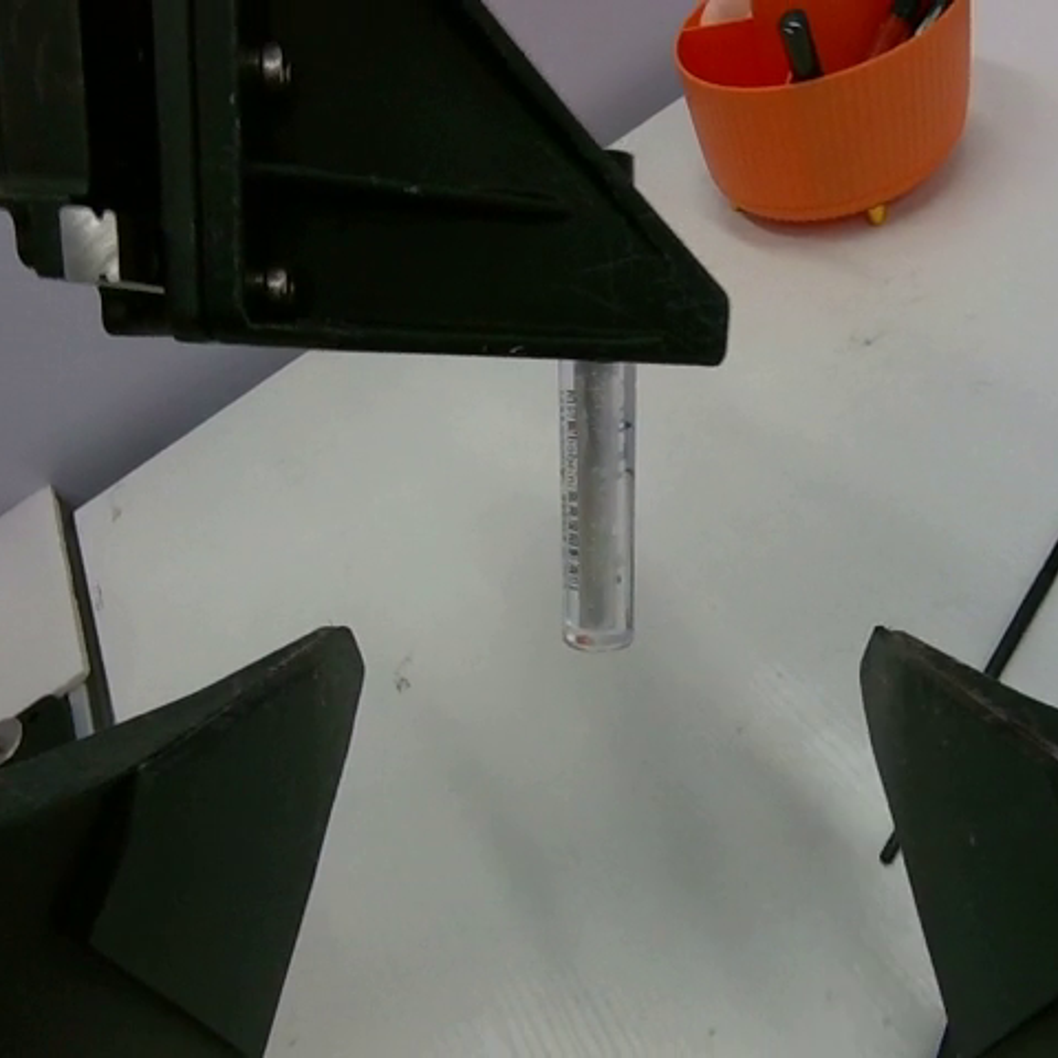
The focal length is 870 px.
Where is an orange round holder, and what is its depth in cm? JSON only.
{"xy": [825, 148], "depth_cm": 42.7}
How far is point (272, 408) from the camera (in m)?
0.555
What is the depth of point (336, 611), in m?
0.431
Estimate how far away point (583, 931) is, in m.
0.302
